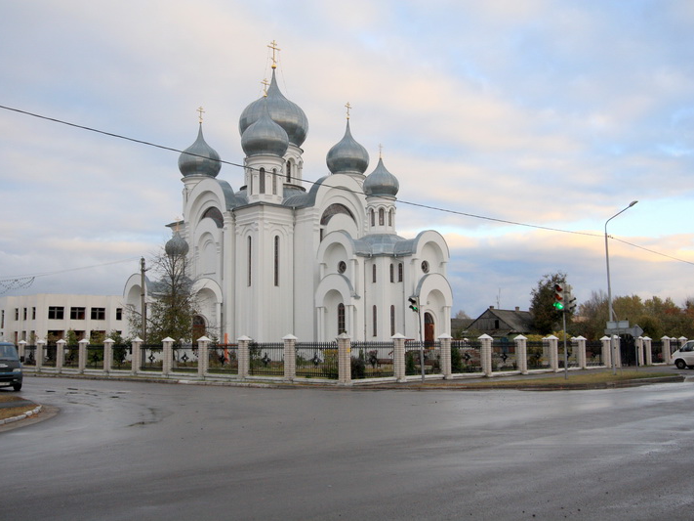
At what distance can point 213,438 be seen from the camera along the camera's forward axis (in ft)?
37.9

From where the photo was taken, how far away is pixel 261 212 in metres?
41.8

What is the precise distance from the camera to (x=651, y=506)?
646cm

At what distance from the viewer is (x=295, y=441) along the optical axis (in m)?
11.0

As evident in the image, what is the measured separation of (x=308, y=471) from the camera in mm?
8274

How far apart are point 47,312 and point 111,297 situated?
22.8 ft

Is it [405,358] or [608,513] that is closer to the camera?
[608,513]

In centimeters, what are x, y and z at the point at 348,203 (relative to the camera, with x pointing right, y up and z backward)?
(12, 380, -4626)

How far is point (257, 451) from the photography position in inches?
395

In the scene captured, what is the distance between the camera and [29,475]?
845cm

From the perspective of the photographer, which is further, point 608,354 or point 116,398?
point 608,354

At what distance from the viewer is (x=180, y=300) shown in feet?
132

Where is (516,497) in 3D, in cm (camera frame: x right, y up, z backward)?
(167, -232, -682)

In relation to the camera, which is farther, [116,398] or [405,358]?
[405,358]

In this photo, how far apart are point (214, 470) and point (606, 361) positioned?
1278 inches

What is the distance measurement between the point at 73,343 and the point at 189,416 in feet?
120

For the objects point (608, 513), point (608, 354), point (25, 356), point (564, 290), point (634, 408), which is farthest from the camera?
point (25, 356)

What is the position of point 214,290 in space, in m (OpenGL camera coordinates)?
(-8.42, -1.92, -43.56)

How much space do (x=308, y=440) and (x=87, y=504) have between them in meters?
4.68

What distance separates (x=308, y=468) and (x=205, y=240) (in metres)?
39.7

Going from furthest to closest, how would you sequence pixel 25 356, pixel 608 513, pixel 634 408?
pixel 25 356, pixel 634 408, pixel 608 513

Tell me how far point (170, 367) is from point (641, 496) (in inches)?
1105

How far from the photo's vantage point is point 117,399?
20.8m
